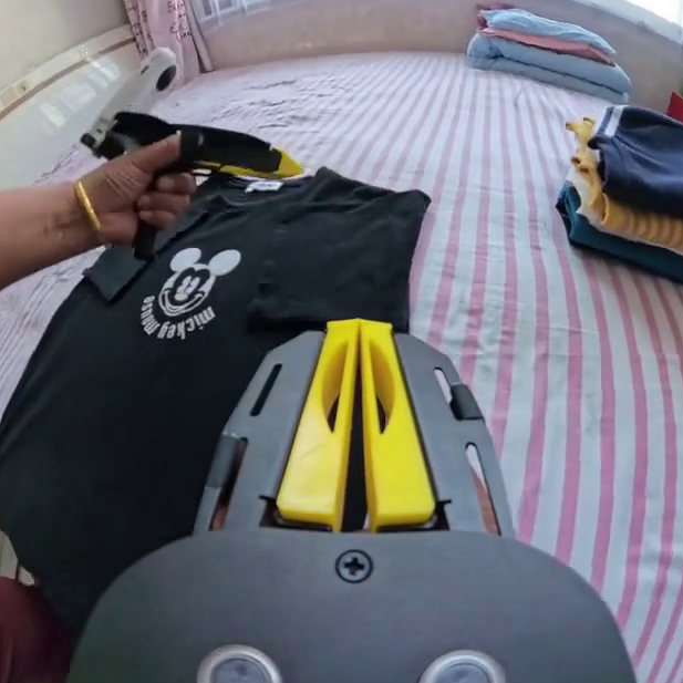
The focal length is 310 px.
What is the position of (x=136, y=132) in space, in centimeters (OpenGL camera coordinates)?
(-17.3, 16.9, -18.7)

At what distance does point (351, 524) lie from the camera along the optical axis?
0.178 metres

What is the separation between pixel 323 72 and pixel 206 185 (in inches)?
27.29

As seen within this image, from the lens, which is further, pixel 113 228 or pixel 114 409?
pixel 114 409

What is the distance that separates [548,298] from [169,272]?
40.4cm

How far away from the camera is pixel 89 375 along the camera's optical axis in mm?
277

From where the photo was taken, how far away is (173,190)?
0.700 ft

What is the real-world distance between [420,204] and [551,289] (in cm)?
16.2

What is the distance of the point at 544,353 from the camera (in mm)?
213

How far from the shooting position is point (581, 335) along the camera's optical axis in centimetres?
21.2

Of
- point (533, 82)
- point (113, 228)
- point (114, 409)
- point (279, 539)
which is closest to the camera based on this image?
point (279, 539)

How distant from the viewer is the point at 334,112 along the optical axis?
1.713ft

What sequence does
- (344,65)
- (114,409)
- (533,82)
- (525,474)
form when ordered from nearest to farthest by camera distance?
(525,474) → (114,409) → (533,82) → (344,65)

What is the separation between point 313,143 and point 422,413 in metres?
0.517

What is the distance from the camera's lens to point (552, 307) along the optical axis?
0.756 feet

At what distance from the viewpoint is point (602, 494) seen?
0.490ft

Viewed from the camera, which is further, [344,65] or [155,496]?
[344,65]

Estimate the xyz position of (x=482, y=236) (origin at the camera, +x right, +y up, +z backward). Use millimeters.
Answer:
(146, 108, -289)

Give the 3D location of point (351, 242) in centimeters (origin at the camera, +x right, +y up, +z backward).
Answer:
(1.0, 10.0, -30.5)

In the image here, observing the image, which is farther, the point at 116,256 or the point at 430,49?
the point at 430,49

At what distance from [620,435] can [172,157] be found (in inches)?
15.67

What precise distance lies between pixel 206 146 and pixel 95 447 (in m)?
0.287

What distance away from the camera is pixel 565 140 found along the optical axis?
38.0cm
